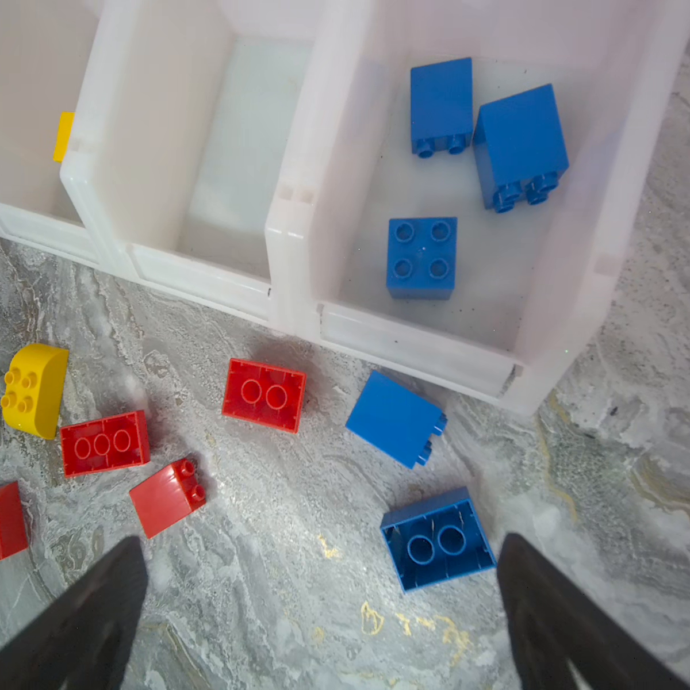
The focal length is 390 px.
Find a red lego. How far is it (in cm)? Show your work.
Location: (263, 396)
Edges: (226, 388), (303, 403)
Apparent size = √((303 - 226)² + (403 - 388)²) = 78 px
Physical size ≈ 4.8 cm
Distance = focal length · physical size / apparent size = 390 · 4.8 / 78 = 24.0 cm
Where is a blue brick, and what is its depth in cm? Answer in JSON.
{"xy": [439, 82], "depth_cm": 20.6}
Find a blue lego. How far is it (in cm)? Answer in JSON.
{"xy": [520, 149], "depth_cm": 18.0}
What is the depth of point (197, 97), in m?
0.25
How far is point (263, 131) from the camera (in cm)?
25.5
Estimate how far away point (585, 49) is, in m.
0.19
